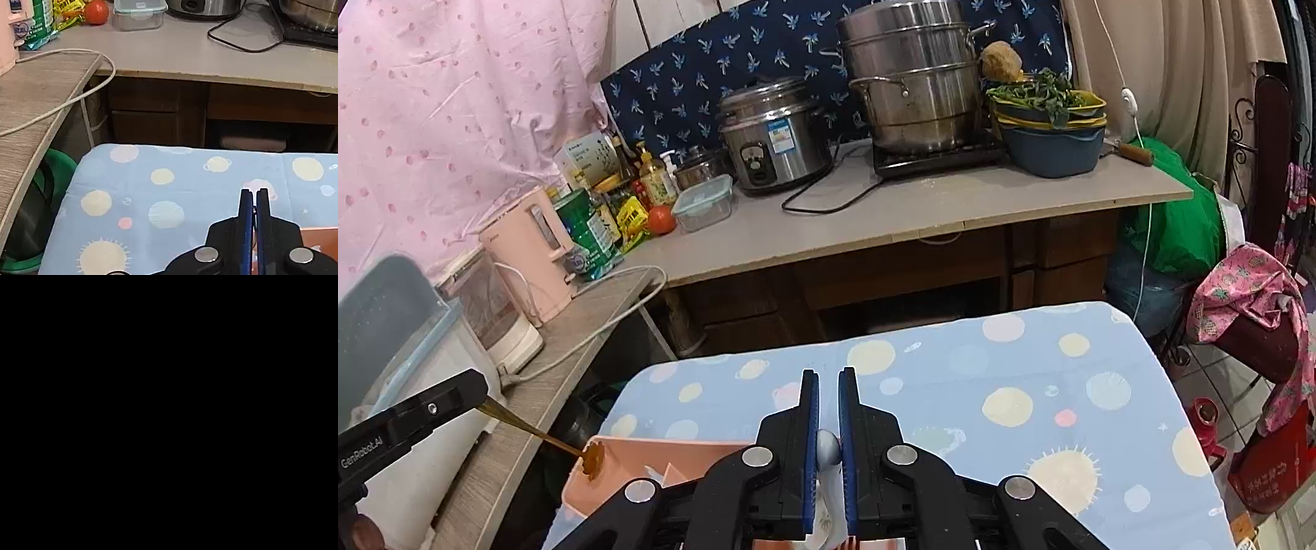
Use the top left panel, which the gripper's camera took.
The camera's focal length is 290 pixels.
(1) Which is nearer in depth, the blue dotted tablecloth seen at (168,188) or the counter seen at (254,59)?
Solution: The blue dotted tablecloth
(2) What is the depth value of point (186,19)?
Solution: 84.0 cm
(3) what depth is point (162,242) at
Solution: 36.2 cm
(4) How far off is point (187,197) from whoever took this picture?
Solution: 41.5 cm
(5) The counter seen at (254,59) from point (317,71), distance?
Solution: 15.9 cm
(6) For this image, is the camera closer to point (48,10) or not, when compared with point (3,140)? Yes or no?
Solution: No
